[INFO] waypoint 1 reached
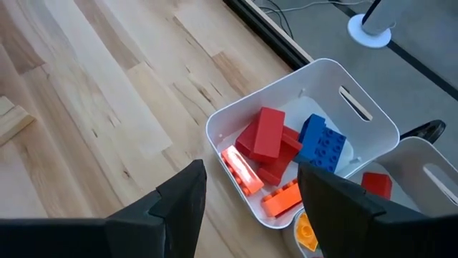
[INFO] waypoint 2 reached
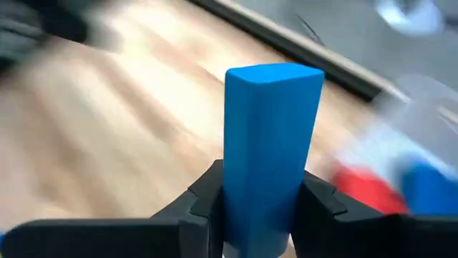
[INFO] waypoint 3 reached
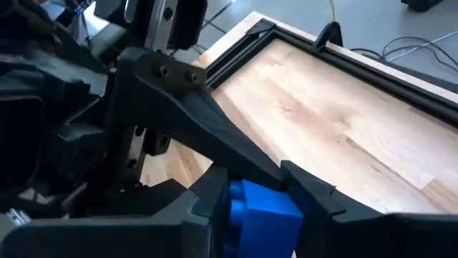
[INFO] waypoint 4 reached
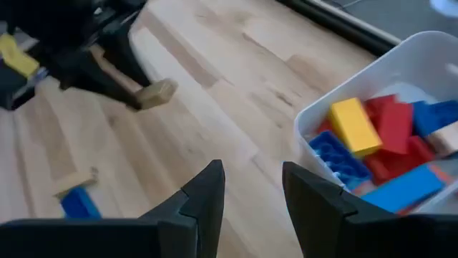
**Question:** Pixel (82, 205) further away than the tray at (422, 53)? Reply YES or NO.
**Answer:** YES

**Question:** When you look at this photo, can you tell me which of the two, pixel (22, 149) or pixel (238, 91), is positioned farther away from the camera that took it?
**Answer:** pixel (22, 149)

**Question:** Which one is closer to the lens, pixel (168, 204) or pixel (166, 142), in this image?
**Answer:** pixel (168, 204)

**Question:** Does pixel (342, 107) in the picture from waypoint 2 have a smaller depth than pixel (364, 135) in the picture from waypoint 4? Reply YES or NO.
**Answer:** NO

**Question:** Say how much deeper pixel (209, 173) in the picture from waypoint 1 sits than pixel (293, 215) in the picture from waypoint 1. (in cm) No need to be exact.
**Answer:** about 8 centimetres

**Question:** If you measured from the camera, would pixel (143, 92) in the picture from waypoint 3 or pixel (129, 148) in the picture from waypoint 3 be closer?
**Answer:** pixel (143, 92) in the picture from waypoint 3

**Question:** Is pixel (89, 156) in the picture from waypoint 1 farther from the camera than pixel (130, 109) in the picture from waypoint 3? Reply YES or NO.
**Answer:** YES

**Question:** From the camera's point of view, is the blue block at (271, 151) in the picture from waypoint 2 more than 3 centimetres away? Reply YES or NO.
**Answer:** YES

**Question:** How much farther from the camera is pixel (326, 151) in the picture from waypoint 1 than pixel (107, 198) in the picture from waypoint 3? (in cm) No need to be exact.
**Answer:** 19 centimetres

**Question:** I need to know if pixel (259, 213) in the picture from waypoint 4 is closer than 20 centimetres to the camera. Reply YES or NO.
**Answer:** NO

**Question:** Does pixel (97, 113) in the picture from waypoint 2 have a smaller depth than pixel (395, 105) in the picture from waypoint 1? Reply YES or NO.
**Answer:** YES

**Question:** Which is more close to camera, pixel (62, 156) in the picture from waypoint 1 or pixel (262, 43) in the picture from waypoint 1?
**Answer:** pixel (62, 156) in the picture from waypoint 1

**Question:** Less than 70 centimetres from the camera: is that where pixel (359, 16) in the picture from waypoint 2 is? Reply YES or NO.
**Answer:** YES

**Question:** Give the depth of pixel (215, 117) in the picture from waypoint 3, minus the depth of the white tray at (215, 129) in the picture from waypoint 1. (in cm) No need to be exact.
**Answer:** -17 centimetres

